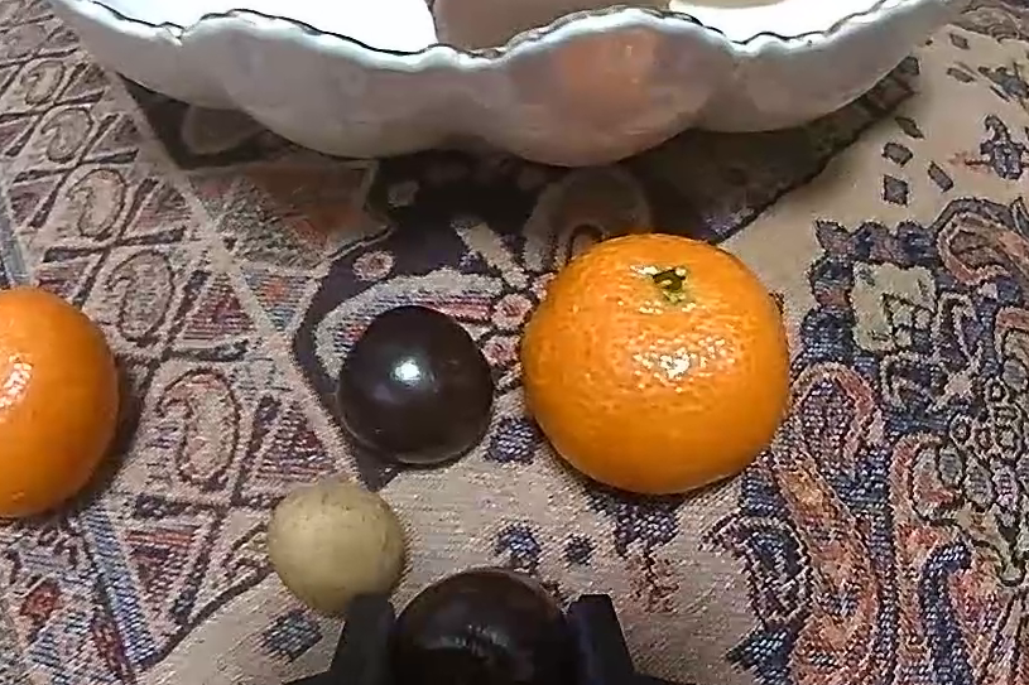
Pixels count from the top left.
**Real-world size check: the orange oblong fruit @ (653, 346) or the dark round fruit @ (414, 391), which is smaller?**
dark round fruit

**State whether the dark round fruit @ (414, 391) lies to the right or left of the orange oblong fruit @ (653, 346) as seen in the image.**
left

